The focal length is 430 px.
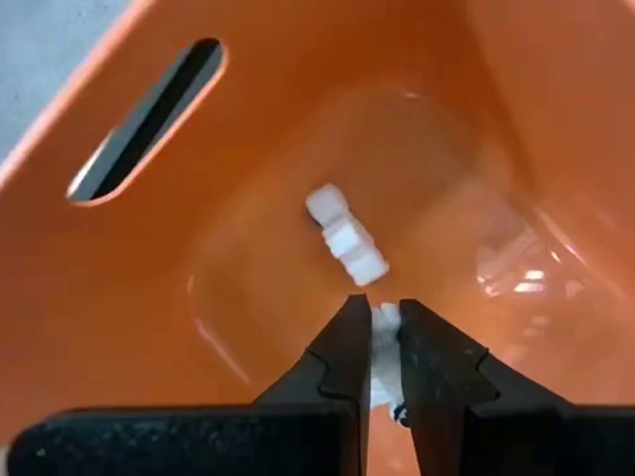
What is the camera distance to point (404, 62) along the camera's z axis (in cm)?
12.5

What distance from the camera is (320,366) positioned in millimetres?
69

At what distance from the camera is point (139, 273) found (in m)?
0.133

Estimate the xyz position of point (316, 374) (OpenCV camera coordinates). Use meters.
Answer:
(0.000, 0.021, 0.066)

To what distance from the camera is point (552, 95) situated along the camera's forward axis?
9.3 centimetres

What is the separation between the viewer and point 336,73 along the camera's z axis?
5.01 inches

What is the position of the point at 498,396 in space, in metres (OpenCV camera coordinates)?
(0.026, 0.022, 0.059)

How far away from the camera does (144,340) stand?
0.137 meters

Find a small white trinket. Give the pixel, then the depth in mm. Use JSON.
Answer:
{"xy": [382, 321], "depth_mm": 93}

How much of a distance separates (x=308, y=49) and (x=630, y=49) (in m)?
0.071

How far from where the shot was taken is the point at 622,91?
2.89 inches

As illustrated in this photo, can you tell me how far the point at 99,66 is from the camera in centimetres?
7.6

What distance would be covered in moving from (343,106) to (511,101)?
0.171 ft

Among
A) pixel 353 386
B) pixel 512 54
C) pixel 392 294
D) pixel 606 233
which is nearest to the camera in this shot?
pixel 353 386

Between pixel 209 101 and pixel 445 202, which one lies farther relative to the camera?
pixel 445 202

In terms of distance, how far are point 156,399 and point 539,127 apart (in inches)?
5.22

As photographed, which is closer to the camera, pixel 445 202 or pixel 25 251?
pixel 25 251

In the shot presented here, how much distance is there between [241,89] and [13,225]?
0.186 feet
